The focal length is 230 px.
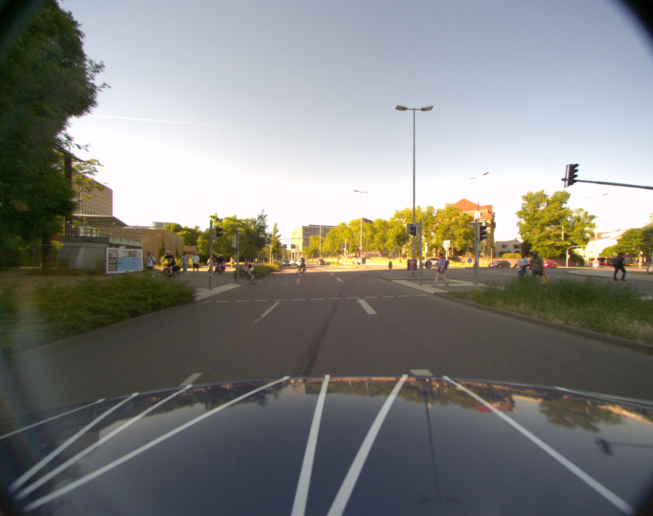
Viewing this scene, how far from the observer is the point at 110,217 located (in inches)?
1980

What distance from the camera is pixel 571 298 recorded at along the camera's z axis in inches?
273

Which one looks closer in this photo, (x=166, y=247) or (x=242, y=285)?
(x=242, y=285)

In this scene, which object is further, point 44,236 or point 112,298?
point 44,236

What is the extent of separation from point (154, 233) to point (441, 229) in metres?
67.0

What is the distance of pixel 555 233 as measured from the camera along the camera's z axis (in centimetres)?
6043

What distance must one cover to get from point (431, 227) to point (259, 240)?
62573 millimetres

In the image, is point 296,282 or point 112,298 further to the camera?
point 296,282

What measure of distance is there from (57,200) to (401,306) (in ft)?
28.2

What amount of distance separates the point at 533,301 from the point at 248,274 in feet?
44.5

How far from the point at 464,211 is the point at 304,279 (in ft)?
267

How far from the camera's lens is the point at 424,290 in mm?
11041

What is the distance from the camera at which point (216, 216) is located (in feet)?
177

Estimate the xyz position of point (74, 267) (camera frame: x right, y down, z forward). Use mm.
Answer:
(-16901, 467, 15293)

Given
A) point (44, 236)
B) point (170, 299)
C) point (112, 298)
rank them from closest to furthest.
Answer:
point (112, 298) < point (170, 299) < point (44, 236)

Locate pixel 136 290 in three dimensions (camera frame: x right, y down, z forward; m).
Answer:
(-5.22, 0.82, 6.27)

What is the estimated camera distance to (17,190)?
349 centimetres

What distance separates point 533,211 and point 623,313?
290 feet

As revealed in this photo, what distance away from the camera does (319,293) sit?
10.8 meters

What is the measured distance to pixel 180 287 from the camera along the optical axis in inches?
314

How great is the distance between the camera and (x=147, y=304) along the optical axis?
6.13 metres

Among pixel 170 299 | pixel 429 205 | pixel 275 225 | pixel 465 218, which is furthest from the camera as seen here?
pixel 429 205

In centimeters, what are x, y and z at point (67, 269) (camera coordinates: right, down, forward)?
(-1679, 61, 1481)
